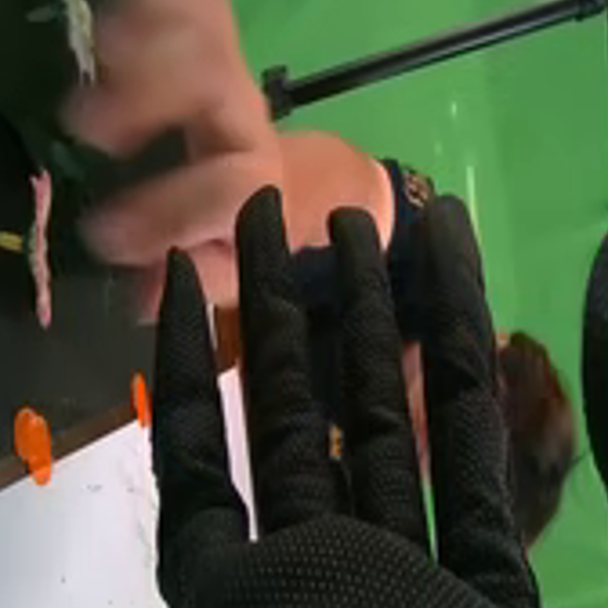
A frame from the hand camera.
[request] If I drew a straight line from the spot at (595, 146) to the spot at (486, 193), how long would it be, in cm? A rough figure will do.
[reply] 38 centimetres
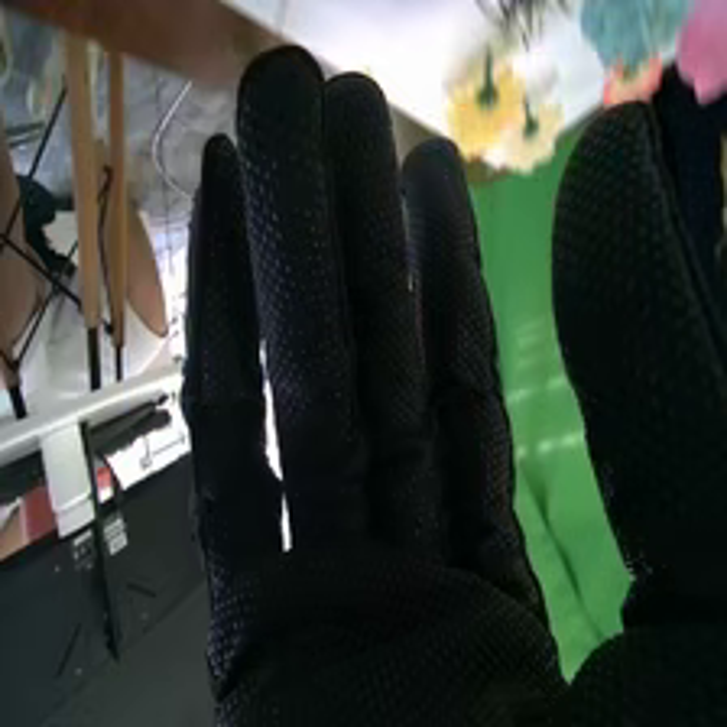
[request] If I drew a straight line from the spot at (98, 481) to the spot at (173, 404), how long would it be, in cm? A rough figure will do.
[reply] 16 centimetres
